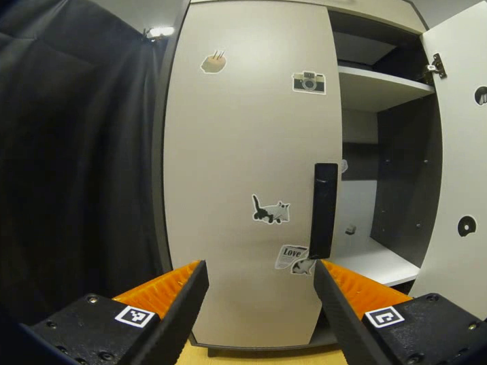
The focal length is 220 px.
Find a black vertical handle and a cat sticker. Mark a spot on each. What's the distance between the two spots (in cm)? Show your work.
Black vertical handle: at (324, 169), depth: about 25.5 cm
Cat sticker: at (273, 213), depth: about 29.0 cm
Difference across the image: about 9.2 cm
Depth difference = 29.0 - 25.5 = 3.5 cm
Straight-line distance = sqrt(difference across the image^2 + depth difference^2) = sqrt(9.2^2 + 3.5^2) = 9.8 cm
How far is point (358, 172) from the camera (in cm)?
56.3
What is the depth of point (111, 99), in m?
0.67
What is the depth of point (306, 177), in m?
0.29
